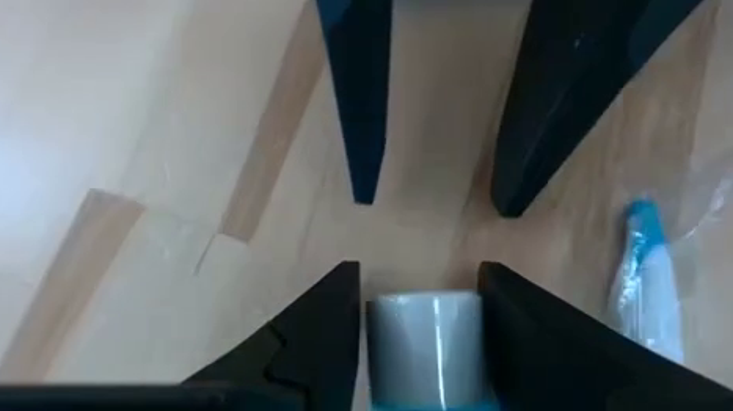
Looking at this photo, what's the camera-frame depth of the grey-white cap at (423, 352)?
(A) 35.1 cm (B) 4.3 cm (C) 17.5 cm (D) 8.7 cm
(D)

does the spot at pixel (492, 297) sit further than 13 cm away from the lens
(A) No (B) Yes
(A)

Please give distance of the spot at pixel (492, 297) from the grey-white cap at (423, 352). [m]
0.017 m

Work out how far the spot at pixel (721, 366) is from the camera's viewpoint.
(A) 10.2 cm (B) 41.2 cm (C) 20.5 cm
(A)

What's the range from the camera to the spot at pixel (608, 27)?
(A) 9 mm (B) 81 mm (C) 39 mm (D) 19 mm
(B)

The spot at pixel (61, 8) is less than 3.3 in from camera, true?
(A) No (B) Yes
(A)

